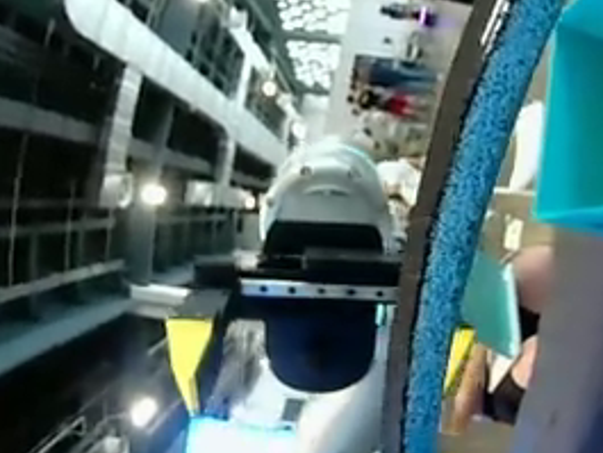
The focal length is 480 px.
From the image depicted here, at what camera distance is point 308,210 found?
0.285 meters

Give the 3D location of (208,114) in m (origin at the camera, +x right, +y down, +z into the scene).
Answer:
(-1.583, -1.839, 7.704)

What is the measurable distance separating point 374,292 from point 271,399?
5706 mm

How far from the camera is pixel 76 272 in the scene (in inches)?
250.63

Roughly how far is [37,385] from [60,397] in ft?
1.936

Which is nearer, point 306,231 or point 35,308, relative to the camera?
point 306,231

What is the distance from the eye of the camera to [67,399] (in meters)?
6.132

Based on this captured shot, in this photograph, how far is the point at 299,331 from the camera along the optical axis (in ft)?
0.880

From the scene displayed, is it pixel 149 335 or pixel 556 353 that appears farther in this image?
pixel 149 335

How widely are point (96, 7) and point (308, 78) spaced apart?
3.826 meters

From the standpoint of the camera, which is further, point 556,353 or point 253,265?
point 556,353

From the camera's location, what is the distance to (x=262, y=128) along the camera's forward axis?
8051 millimetres

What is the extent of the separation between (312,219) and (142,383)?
24.819 ft

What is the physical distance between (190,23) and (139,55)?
1428 millimetres

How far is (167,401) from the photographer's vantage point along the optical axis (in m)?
7.012

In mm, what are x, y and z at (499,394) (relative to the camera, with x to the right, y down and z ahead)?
(638, 549, 1401)

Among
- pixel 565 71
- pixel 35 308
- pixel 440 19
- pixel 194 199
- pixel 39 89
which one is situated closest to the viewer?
pixel 565 71

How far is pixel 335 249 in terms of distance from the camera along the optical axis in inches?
10.23

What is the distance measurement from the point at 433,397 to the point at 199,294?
176 mm

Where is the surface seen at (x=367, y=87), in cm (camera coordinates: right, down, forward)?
(91.1, -210.2, 699.1)

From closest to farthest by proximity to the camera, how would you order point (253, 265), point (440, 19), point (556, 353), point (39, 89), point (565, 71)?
point (253, 265)
point (565, 71)
point (556, 353)
point (39, 89)
point (440, 19)

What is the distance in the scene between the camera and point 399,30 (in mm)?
6949

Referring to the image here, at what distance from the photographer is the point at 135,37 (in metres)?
5.987
